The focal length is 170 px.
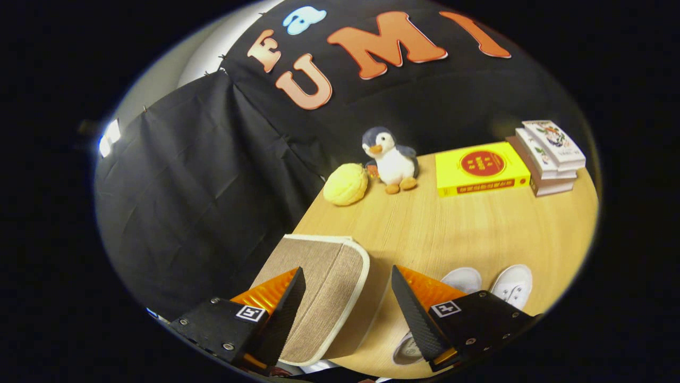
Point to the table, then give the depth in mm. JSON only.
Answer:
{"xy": [467, 229], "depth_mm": 306}

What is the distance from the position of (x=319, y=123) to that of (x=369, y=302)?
0.91 meters

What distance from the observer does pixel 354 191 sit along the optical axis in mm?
576

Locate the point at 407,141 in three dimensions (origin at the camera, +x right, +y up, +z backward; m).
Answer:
(0.274, 0.289, -0.695)

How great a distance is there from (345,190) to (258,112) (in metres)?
0.89

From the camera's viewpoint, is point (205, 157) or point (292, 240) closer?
point (292, 240)

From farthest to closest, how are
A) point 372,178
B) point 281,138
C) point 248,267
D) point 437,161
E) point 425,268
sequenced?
point 281,138, point 248,267, point 372,178, point 437,161, point 425,268

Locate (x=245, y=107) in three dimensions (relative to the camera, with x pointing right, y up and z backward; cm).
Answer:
(-65.2, 68.5, -85.3)

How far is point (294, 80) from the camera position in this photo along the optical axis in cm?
65.6

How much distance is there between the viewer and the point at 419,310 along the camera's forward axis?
0.07 meters

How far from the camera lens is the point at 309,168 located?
1.08 m

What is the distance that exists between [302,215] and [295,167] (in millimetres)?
352

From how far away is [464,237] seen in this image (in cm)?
29.7

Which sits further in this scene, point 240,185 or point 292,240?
point 240,185

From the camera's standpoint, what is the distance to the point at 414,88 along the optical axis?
483 mm

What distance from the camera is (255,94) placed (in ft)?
2.71

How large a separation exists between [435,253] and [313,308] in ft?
0.88

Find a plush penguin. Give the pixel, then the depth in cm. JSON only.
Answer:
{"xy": [392, 160], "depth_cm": 49.8}

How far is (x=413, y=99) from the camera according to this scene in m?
0.52
